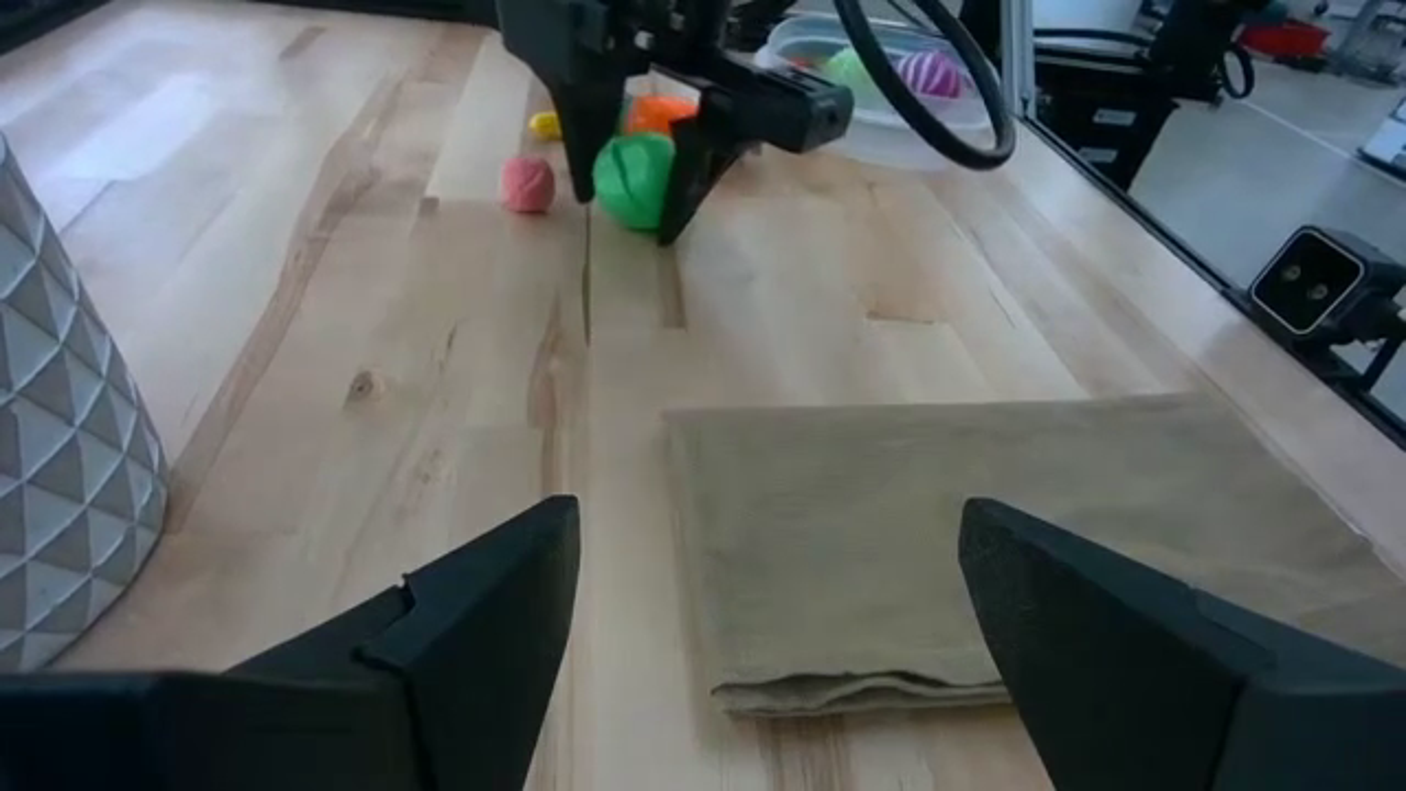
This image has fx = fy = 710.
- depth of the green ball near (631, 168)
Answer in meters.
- Its depth is about 0.345m.
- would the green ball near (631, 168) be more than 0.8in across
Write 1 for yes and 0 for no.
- 1
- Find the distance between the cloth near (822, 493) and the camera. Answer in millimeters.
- The camera is 247mm from the cloth near (822, 493).
